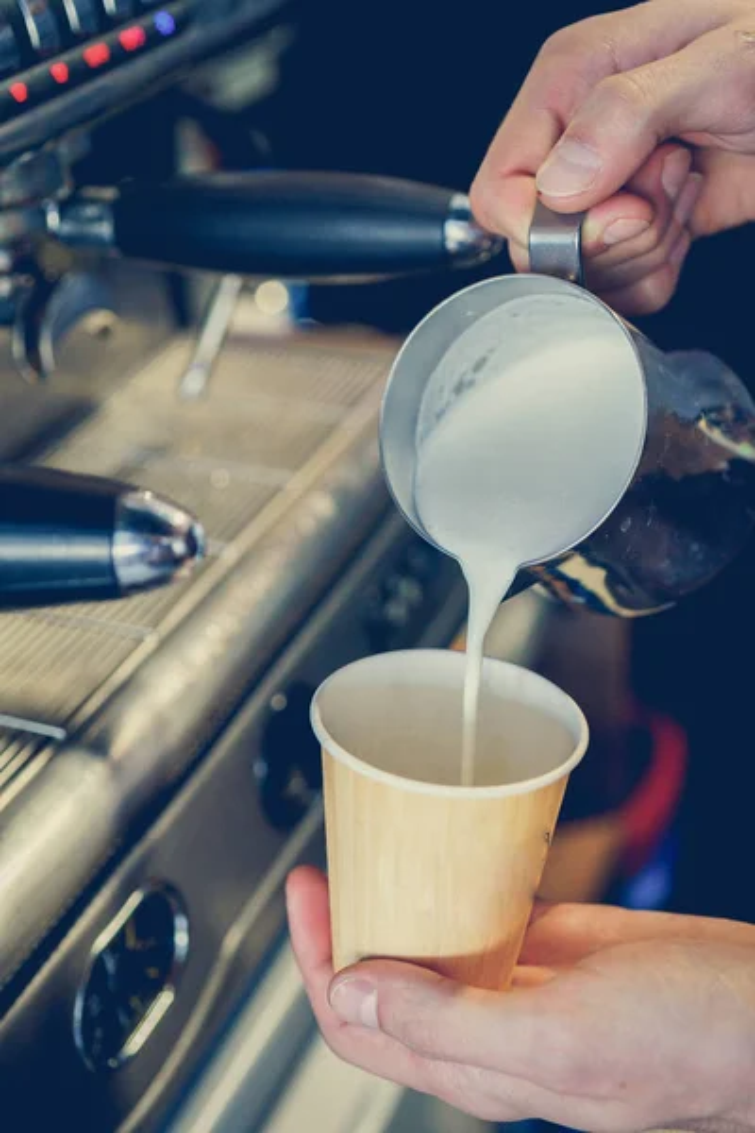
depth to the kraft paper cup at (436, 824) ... 553 millimeters
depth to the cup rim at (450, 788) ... 544 millimeters
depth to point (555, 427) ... 633 millimeters
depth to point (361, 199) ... 706 millimeters
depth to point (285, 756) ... 715 millimeters
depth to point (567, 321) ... 620 millimeters
